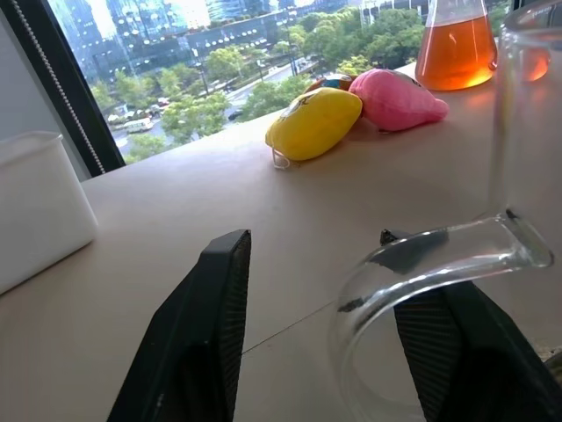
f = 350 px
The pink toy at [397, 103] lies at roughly 33.9 cm from the camera.
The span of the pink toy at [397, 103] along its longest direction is 8.2 cm.
